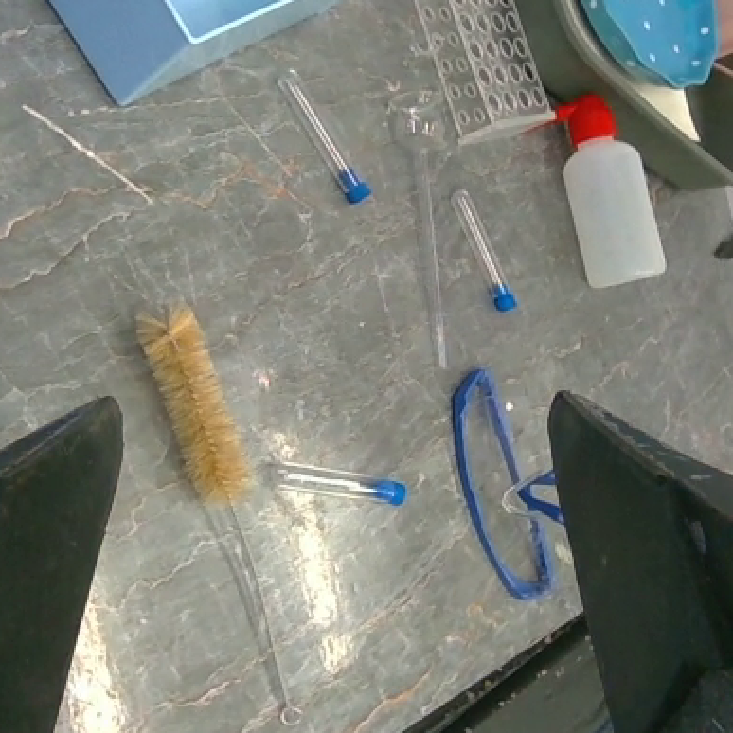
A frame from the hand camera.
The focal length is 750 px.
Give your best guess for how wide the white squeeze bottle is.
about 2.2in
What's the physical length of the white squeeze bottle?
about 5.8in
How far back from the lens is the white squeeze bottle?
about 22.0in
